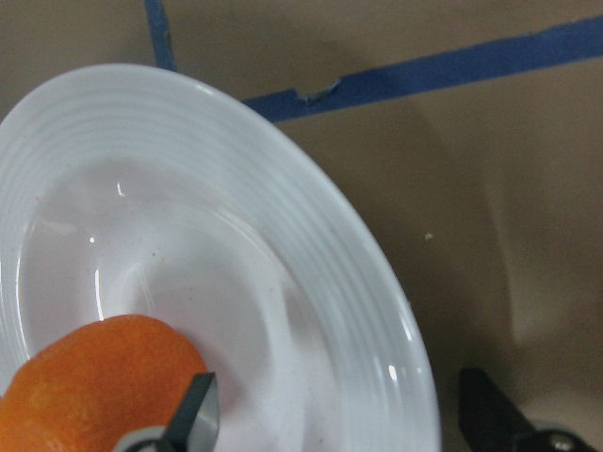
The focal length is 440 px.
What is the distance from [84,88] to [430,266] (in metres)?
0.126

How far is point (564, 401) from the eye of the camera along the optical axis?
129 mm

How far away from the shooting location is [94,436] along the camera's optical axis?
5.33 inches

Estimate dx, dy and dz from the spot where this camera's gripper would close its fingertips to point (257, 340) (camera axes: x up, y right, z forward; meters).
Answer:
(0.014, -0.029, 0.008)

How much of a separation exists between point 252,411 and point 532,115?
0.148m

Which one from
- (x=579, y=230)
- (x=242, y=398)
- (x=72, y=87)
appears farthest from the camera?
(x=242, y=398)

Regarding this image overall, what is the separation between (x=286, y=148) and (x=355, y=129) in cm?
3.5

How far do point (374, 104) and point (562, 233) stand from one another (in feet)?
0.211

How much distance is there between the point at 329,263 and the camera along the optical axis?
4.68 inches

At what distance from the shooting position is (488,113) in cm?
12.1

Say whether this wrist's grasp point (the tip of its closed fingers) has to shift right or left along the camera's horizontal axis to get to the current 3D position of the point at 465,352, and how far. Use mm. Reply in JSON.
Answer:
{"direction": "right", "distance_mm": 40}

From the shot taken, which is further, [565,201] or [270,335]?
[270,335]

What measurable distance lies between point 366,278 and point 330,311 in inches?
0.69

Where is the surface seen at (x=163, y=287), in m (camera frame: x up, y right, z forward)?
(-0.026, -0.059, 0.185)

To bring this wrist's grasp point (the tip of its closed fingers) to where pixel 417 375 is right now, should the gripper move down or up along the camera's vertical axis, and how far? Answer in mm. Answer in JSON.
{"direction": "up", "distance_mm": 19}

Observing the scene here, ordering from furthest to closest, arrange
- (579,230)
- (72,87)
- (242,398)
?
1. (242,398)
2. (72,87)
3. (579,230)

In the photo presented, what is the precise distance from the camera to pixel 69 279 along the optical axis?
0.645 feet

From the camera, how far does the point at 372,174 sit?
0.458 ft

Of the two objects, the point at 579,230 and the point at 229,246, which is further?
the point at 229,246

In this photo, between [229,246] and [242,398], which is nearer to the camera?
[229,246]

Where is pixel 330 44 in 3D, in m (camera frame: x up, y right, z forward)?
(0.057, 0.008, 0.137)

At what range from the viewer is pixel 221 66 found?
0.514ft

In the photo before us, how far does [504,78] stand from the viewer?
0.117 metres

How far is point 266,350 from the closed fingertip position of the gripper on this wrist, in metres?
0.029

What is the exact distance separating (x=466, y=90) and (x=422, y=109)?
0.013 m

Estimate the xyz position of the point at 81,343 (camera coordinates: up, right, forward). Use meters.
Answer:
(-0.043, -0.081, 0.159)

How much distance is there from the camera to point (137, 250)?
183 millimetres
